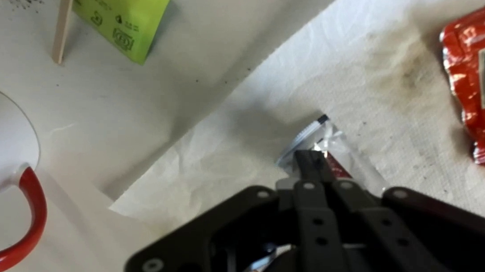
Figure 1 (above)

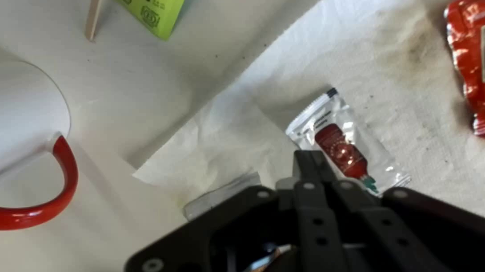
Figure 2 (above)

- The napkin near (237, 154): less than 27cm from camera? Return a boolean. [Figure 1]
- True
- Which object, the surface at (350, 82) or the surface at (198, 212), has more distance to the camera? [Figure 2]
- The surface at (198, 212).
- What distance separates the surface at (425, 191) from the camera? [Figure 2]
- Approximately 19.1cm.
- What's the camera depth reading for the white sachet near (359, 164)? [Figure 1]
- Approximately 17.6cm.
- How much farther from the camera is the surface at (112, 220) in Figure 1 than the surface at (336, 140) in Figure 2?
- 4.6cm.
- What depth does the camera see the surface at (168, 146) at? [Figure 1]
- Approximately 20.3cm.
